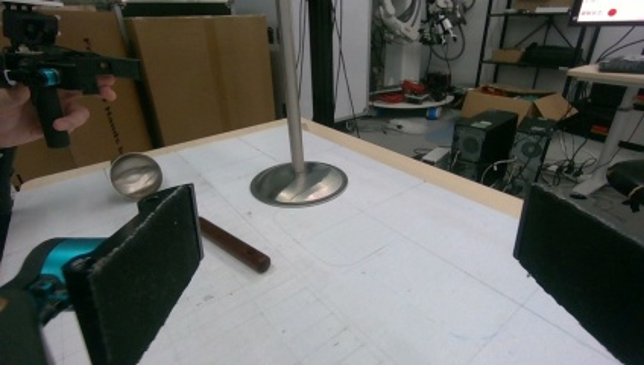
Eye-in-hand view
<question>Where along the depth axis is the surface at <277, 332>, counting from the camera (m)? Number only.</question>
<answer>0.267</answer>
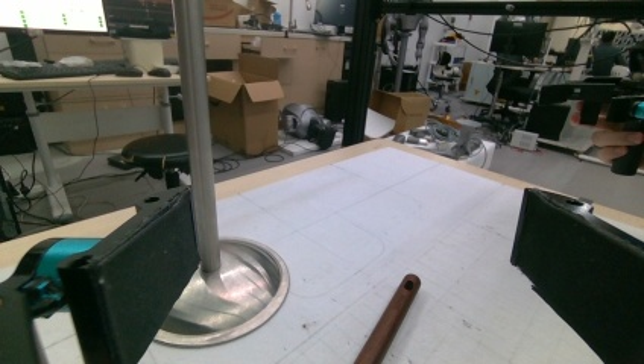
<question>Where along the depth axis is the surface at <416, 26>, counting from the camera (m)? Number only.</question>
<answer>3.665</answer>
